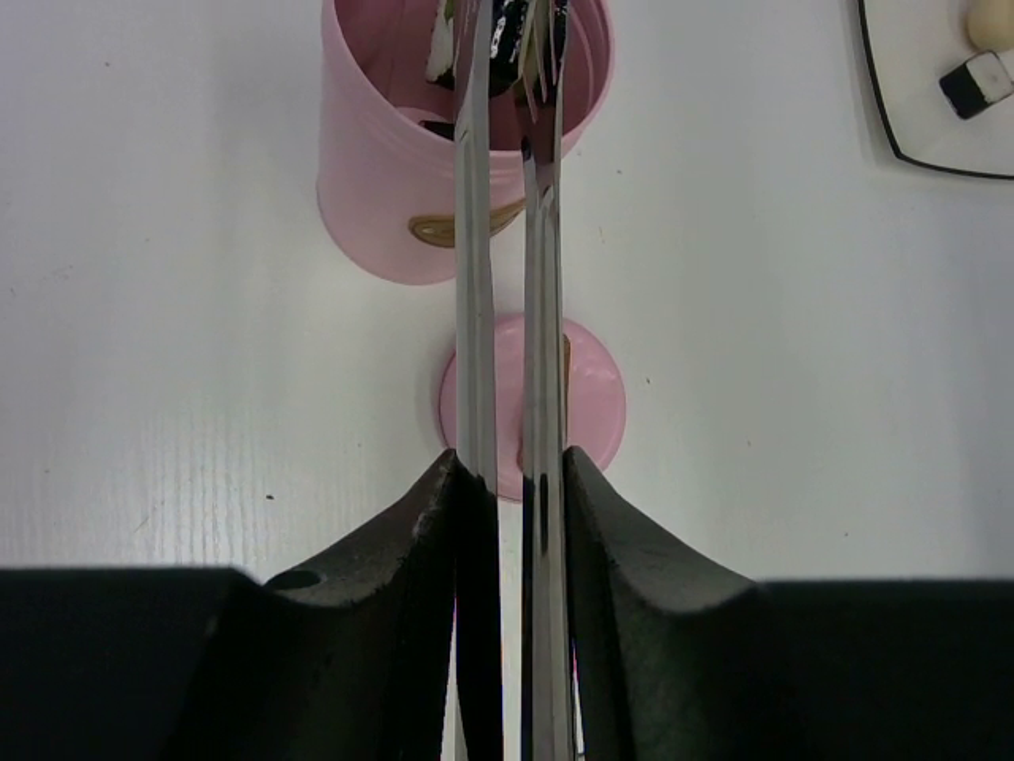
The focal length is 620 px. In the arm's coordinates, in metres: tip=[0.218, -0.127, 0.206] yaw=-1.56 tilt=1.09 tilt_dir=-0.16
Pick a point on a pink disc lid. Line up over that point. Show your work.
Pink disc lid: at (596, 397)
Going straight down, the gripper lands at: (400, 480)
Offset right in the image ≈ 0.106 m
Offset up in the image ≈ 0.046 m
Image right, in the arm's axes = (cos(yaw), sin(yaw)) = (cos(-1.56), sin(-1.56)) = (0.011, -1.000)
Image up, in the arm's axes = (-sin(yaw), cos(yaw)) = (1.000, 0.011)
Move = offset right · image right + offset up · image up = 0.106 · (0.011, -1.000) + 0.046 · (1.000, 0.011) = (0.047, -0.105) m
New position = tip + move = (0.218, -0.127) + (0.047, -0.105) = (0.265, -0.232) m
Length of the move = √(0.047² + (-0.105)²) = 0.115 m
Lined up before moving (within 0.02 m)? 0.115 ≥ 0.02, so no
